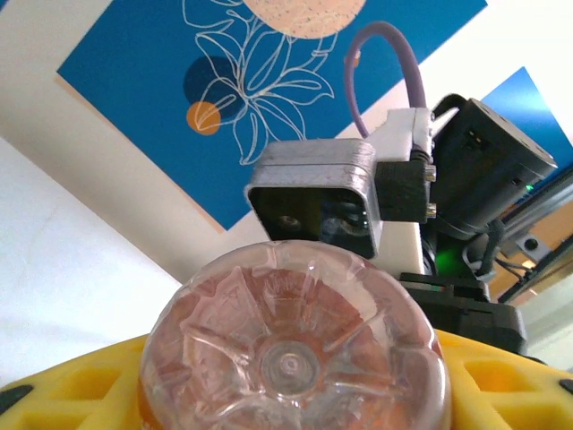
range to the surface at (125, 129) - 25.4 inches
camera-nearest of the surface at (306, 165) and the surface at (83, 259) - the surface at (306, 165)
farther from lens, the surface at (170, 382) or the surface at (401, 166) - the surface at (401, 166)
the surface at (240, 355) distance to camera - 2.8 inches
the surface at (110, 334) camera range - 20.1 inches
the surface at (125, 129) distance from the surface at (401, 166) - 25.6 inches
